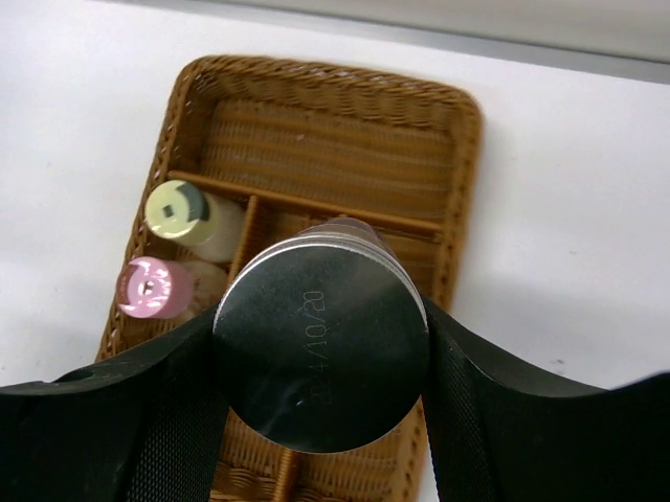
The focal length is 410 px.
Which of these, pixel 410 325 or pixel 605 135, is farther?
pixel 605 135

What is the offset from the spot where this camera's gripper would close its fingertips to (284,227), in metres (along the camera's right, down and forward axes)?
(-0.055, -0.040, 0.265)

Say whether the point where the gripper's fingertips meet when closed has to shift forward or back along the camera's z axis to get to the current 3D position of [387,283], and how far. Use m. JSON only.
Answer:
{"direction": "back", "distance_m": 0.042}

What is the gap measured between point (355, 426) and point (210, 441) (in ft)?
0.133

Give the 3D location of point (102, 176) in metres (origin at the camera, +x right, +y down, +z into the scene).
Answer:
(-0.273, -0.081, 0.459)

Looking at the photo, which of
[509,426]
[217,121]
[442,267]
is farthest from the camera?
[217,121]

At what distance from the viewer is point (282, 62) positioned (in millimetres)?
388

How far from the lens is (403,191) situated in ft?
1.333

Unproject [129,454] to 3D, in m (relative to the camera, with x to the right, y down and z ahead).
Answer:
(-0.037, 0.036, 0.071)

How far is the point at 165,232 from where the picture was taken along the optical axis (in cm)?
31.5

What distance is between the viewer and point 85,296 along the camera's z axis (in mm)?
440

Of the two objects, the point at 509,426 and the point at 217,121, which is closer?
the point at 509,426

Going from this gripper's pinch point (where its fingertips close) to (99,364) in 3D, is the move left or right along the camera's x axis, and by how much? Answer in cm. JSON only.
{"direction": "left", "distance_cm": 4.5}

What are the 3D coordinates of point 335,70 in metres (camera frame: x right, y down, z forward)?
(-0.008, -0.165, 0.381)

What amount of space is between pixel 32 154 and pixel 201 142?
0.217m

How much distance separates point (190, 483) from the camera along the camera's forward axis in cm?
9.8

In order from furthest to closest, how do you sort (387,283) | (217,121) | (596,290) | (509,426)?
(217,121) > (596,290) > (387,283) > (509,426)

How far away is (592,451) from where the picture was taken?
46mm

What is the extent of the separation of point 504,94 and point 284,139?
0.756 feet

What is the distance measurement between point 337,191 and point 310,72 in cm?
11.5

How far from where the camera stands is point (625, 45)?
409 millimetres

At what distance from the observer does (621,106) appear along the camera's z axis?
15.78 inches

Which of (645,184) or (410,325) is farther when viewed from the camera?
(645,184)

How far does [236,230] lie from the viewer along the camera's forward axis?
1.239 ft

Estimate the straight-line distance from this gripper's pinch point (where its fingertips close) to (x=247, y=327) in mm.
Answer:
46

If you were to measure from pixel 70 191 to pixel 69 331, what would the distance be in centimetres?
15.6

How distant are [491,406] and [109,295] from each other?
1.515ft
